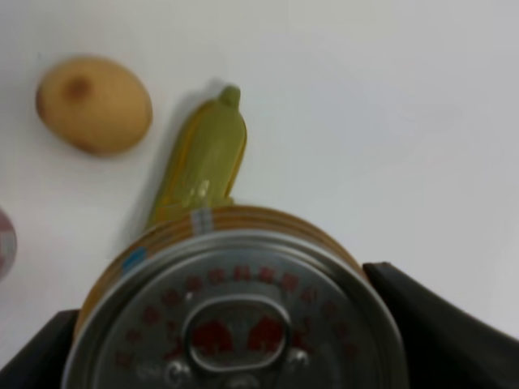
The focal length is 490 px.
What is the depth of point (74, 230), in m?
0.333
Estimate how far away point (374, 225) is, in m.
0.355
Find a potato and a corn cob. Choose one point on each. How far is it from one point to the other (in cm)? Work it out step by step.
Potato: pixel (93, 104), depth ≈ 30.8 cm
Corn cob: pixel (203, 166), depth ≈ 31.2 cm
Difference in the image plane ≈ 7.8 cm
Depth difference = 31.2 − 30.8 = 0.4 cm
Total distance = √(difference in the image plane² + depth difference²) = √(7.8² + 0.4²) = 7.8 cm
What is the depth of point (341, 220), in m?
0.353
